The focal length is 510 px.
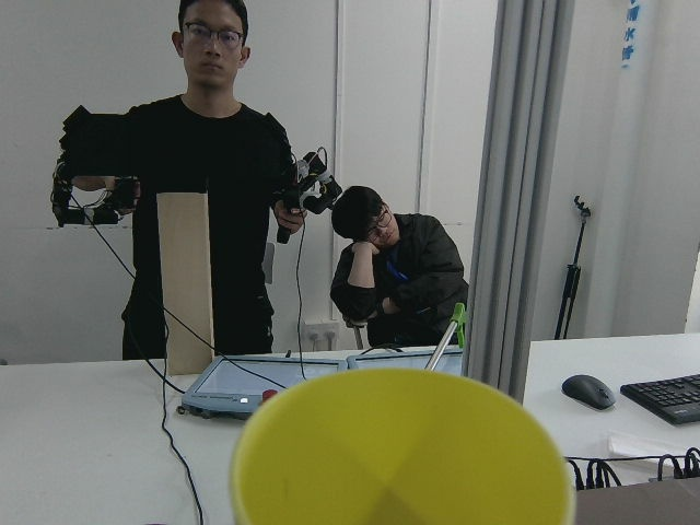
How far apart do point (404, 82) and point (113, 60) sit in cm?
126.6

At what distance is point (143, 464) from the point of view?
81.3cm

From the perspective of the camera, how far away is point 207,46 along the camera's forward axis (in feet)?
3.991

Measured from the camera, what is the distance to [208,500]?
2.412 feet

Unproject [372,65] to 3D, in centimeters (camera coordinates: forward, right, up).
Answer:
(231.1, 9.9, 91.0)

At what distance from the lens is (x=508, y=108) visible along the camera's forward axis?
0.466 meters

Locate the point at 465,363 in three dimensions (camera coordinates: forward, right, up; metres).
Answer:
(0.533, 0.120, -0.103)

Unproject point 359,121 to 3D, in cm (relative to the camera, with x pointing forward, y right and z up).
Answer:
(236.2, 4.1, 66.6)

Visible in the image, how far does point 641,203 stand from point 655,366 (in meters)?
1.263

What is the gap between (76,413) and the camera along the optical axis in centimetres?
95.4

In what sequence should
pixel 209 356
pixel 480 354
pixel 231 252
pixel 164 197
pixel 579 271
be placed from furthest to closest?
1. pixel 579 271
2. pixel 231 252
3. pixel 209 356
4. pixel 164 197
5. pixel 480 354

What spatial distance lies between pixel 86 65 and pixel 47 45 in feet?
0.534

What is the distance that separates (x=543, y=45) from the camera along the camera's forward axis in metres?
0.452

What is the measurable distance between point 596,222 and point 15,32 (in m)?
2.751

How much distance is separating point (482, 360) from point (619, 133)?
2.131 m

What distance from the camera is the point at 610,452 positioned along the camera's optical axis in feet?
2.796

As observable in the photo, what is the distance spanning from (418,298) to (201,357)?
876 millimetres

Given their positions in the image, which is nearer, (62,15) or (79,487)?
(79,487)

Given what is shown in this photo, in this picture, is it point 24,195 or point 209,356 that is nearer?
point 209,356

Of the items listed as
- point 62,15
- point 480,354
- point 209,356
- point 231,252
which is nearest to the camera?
point 480,354

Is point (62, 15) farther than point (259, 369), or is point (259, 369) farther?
point (62, 15)

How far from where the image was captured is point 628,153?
7.314 feet

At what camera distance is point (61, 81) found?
2119mm
